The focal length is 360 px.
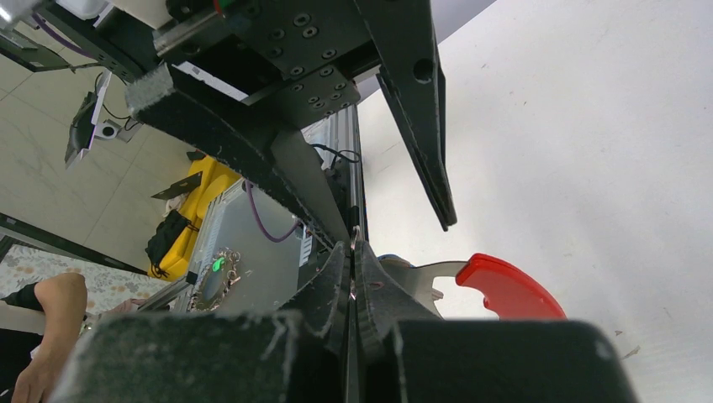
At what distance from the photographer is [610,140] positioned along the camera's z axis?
0.37 meters

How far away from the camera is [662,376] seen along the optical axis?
0.839ft

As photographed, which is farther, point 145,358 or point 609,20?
point 609,20

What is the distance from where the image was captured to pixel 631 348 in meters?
0.28

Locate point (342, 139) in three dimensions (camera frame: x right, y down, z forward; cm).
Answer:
(-3.0, -13.5, 75.6)

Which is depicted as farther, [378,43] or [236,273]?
[236,273]

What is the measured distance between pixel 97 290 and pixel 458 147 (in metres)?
2.61

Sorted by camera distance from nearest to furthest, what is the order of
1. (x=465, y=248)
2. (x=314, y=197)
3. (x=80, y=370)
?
(x=80, y=370), (x=314, y=197), (x=465, y=248)

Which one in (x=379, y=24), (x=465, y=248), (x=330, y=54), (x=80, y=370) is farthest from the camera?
(x=465, y=248)

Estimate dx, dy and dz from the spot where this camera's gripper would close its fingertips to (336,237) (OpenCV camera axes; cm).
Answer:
(-0.9, -0.1, 3.4)

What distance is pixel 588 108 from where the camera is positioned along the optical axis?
0.41 metres

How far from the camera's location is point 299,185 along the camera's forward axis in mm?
167

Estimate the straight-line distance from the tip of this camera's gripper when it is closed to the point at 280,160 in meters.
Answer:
0.05

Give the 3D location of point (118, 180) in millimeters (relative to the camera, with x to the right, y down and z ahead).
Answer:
(-1825, -188, 2751)

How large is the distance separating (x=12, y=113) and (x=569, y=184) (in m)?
3.18

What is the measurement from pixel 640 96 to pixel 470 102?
0.22m

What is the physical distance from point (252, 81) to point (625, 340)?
32.3cm

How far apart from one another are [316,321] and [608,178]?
1.262 feet

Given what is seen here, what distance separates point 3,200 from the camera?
2.16m

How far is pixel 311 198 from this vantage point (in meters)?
0.17

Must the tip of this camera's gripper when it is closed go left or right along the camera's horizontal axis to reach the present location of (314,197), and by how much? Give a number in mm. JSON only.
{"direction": "left", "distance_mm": 20}

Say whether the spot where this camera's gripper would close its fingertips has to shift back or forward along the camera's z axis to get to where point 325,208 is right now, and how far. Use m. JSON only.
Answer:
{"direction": "forward", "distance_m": 0.036}

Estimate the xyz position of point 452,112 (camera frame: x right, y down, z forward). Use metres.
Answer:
(0.150, -0.144, 0.569)

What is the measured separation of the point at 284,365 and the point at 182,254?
269.2 centimetres

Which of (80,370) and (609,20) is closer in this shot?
(80,370)

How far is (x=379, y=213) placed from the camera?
55.8cm

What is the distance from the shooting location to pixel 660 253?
0.963 feet
